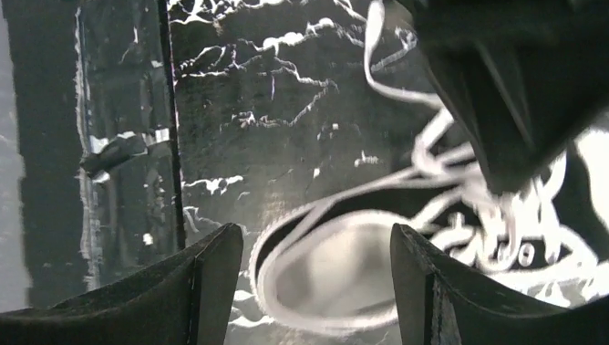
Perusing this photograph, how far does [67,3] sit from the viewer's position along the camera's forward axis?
1.046 feet

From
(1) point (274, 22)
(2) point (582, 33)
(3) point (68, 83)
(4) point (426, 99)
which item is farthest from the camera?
(3) point (68, 83)

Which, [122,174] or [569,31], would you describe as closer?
[569,31]

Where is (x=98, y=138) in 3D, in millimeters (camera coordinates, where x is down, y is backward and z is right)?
(-25, -303, -151)

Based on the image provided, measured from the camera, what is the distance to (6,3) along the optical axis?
32.7 cm

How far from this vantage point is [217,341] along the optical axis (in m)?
0.12

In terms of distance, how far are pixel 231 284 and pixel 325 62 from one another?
0.19 meters

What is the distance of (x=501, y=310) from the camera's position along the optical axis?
63mm

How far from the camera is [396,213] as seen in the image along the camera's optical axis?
0.19 meters

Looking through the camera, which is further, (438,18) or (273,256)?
(273,256)

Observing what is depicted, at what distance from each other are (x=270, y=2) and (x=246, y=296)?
0.21 m

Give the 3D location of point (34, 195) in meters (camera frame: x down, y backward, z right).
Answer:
(0.018, -0.307, -0.200)

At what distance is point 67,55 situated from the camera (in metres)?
0.31

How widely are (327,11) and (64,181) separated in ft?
0.75

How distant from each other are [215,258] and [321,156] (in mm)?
168

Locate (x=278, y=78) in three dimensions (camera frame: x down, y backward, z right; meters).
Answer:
(-0.067, -0.285, -0.018)

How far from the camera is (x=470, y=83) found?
0.452 ft

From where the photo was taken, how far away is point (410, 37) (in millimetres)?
272

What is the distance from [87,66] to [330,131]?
0.19m

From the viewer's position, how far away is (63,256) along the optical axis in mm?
298

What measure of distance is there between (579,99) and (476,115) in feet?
0.12

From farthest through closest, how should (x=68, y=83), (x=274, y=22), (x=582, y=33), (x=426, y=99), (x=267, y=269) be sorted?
(x=68, y=83) > (x=274, y=22) > (x=426, y=99) > (x=267, y=269) > (x=582, y=33)

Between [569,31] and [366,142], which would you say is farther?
[366,142]
